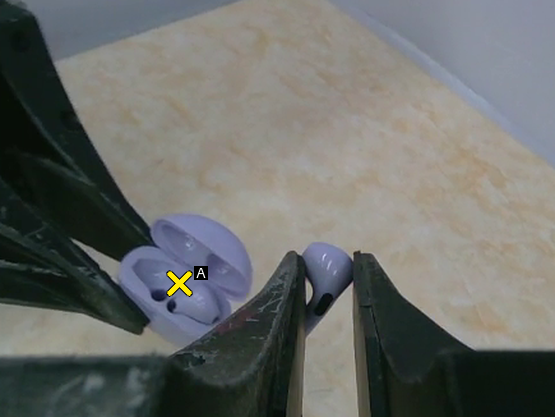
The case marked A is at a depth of 7.6 inches.
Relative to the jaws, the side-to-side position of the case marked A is 2.4 inches to the left.
